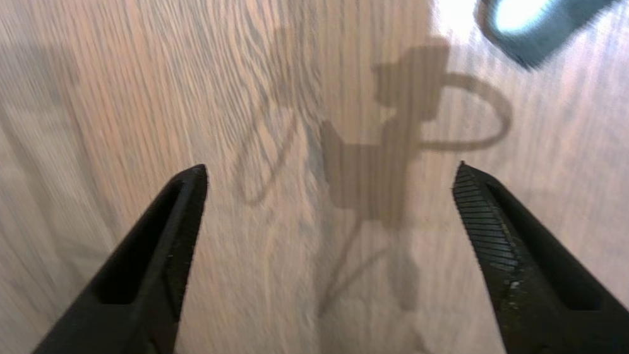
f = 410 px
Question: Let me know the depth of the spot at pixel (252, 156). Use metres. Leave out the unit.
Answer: 0.338

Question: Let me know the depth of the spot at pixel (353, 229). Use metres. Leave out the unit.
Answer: 0.347

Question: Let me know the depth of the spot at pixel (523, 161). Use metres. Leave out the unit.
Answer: 0.288

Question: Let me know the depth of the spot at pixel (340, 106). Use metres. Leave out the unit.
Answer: 0.302

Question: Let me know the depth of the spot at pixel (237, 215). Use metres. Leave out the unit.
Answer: 0.370

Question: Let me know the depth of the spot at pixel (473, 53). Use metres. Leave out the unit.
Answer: 0.265

